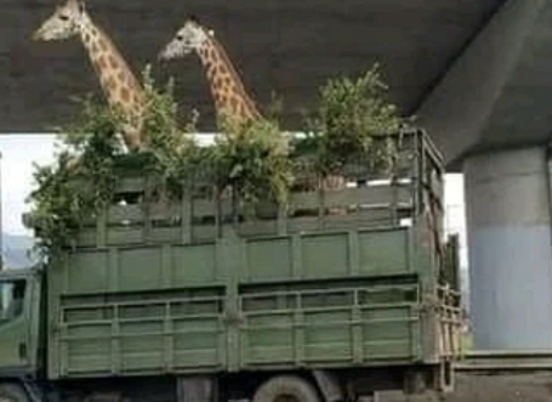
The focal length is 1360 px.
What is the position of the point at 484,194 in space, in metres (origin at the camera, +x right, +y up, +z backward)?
(3.96, 0.11, -25.59)

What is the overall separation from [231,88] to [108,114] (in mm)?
2323

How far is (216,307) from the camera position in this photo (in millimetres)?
16811

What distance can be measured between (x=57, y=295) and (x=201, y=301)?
194 centimetres

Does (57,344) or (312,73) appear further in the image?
(312,73)

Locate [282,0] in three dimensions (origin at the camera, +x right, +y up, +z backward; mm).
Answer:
(95, 3090, -20934)

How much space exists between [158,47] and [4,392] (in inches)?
322

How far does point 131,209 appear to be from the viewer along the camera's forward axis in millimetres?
17348

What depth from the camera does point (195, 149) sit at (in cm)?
1720

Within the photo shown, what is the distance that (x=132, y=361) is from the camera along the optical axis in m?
17.0

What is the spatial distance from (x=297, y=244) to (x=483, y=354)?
5.94 metres

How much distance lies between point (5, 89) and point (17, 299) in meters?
10.6

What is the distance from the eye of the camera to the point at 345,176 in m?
16.9

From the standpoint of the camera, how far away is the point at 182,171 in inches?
677

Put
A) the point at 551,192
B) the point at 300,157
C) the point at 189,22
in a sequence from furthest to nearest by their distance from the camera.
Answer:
the point at 551,192 → the point at 189,22 → the point at 300,157

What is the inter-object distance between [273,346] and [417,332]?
1.81 metres

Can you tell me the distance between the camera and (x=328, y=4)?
2113cm

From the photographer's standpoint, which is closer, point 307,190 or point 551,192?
point 307,190

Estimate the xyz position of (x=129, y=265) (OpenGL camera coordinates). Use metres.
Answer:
(-1.85, -0.81, -17.19)

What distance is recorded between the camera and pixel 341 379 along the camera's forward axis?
16.4 metres

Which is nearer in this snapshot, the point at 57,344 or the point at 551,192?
the point at 57,344

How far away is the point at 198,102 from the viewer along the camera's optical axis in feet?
98.2

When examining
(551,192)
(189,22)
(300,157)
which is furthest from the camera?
(551,192)
